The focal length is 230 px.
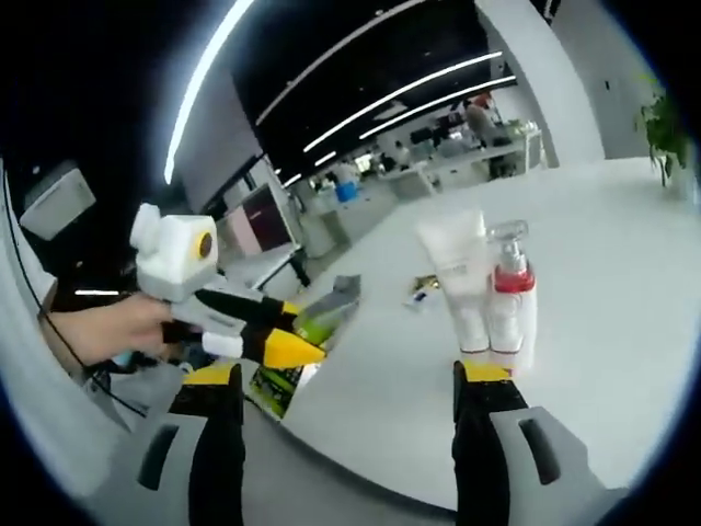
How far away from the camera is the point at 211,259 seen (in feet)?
0.648

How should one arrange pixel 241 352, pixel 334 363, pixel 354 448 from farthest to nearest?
1. pixel 334 363
2. pixel 354 448
3. pixel 241 352

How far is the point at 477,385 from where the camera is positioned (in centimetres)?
6.9

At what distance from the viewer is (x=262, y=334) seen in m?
0.168

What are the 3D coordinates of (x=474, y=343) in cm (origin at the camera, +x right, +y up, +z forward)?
(10.7, -6.7, 16.5)

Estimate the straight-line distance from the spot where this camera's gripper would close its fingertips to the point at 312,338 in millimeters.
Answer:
65

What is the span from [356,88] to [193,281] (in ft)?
14.339

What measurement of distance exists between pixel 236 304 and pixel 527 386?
0.318 meters

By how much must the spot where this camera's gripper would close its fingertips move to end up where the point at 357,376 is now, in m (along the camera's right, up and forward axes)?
(0.005, -0.114, 0.193)

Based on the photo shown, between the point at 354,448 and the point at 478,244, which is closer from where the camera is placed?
the point at 478,244

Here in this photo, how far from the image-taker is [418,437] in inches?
7.34

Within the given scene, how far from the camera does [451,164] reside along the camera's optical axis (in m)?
2.175

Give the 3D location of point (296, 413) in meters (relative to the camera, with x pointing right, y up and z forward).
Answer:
(-0.077, -0.227, 0.294)

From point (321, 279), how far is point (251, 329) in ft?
2.043

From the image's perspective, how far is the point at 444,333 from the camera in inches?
12.32

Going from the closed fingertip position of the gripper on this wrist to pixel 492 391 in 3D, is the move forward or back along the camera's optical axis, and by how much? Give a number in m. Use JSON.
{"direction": "back", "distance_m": 0.065}

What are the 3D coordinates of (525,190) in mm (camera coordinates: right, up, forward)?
(652, 270, 633)

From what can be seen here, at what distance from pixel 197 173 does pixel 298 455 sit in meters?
0.968

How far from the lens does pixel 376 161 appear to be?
456.0 cm

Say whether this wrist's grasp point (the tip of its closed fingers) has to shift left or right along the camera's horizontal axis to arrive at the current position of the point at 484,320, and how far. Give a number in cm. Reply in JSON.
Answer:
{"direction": "right", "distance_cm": 9.9}

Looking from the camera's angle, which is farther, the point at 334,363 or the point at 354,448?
the point at 334,363

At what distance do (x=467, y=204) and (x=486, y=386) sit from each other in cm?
88.5

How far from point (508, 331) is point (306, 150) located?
5.444 m

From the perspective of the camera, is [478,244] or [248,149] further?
[248,149]

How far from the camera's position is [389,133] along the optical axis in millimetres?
4210

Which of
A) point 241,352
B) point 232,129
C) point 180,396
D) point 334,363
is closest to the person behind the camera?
point 180,396

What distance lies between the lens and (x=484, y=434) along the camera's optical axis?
45mm
